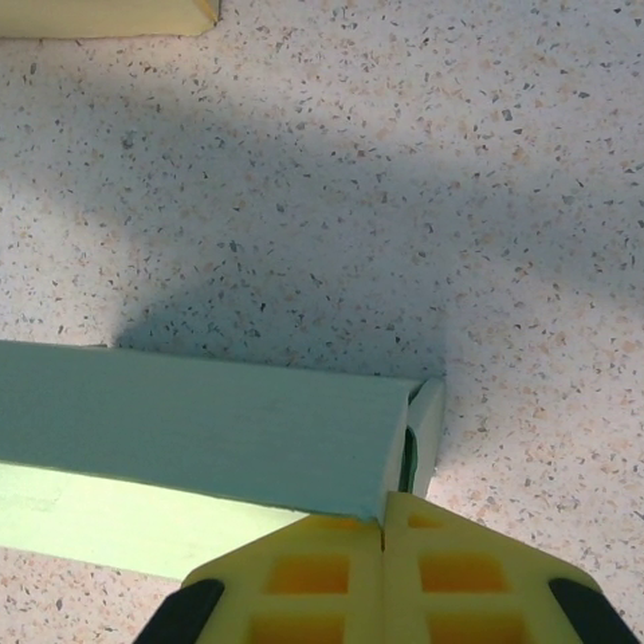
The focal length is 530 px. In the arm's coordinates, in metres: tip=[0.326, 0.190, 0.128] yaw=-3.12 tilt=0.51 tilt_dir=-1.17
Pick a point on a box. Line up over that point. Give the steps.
Box: at (140, 462)
Where the gripper would land: (437, 428)
Error right in the image ~ -0.038 m
Error up in the image ~ 0.012 m, ignoring height (the point only appears below the landing spot because of the viewpoint)
Image right, in the arm's axes = (cos(yaw), sin(yaw)) = (cos(-3.12), sin(-3.12)) = (-1.000, -0.022)
Image up, in the arm's axes = (-sin(yaw), cos(yaw)) = (0.022, -1.000)
Move = error right * image right + error up * image up = -0.038 * (-1.000, -0.022) + 0.012 * (0.022, -1.000) = (0.038, -0.011) m
New position = tip + move = (0.326, 0.190) + (0.038, -0.011) = (0.364, 0.179) m
Length of the move = sqrt(0.038**2 + (-0.011)**2) = 0.040 m
Lined up before moving (within 0.02 m)? 0.040 >= 0.02, so no
